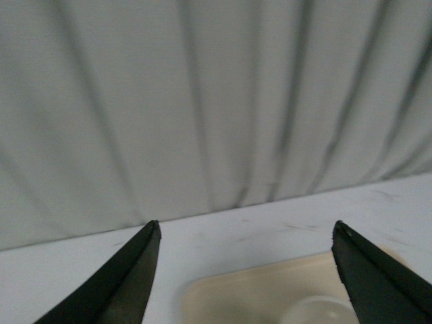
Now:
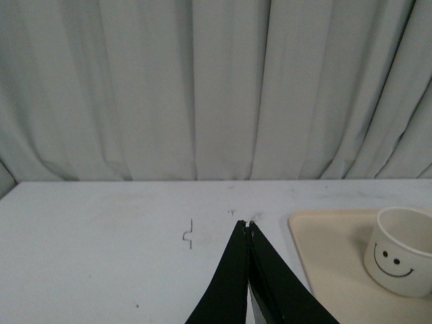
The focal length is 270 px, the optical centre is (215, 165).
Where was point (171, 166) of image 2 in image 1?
[22, 234]
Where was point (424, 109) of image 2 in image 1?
[354, 112]
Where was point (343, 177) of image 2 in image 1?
[268, 200]
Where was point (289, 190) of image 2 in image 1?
[195, 236]
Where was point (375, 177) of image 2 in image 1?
[309, 194]
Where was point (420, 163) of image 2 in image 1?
[360, 170]
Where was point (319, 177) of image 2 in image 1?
[238, 206]
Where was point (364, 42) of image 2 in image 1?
[247, 28]
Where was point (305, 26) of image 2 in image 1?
[132, 16]
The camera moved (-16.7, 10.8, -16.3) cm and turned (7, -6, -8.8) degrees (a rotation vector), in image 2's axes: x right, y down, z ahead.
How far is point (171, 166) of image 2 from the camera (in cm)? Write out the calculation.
Same point in image 1: (22, 234)
Lens distortion: small
With the camera's turn undone = (22, 234) rotated by (-7, 6, 8.8) degrees = (46, 237)
Disparity in x = 46 - 171 = -125 px
Pixels from centre = 46 - 215 = -169 px
Depth = (focal length * move right - pixels from centre * move ahead) / disparity = (270 * (-16.7) - (-169) * (-16.3)) / (-125) = (-4509 - 2754.7) / (-125) = -7263.7 / (-125) = 58.1 cm
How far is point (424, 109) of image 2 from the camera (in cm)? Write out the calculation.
Same point in image 1: (354, 112)
Lens distortion: small
With the camera's turn undone = (354, 112) rotated by (-7, 6, 8.8) degrees = (394, 168)
Disparity in y = 168 - 109 = 59 px
Pixels from centre = 168 - 165 = 3 px
Depth = (focal length * move down - pixels from centre * move ahead) / disparity = (270 * 10.8 - 3 * (-16.3)) / 59 = (2916 - (-48.9)) / 59 = 2964.9 / 59 = 50.3 cm
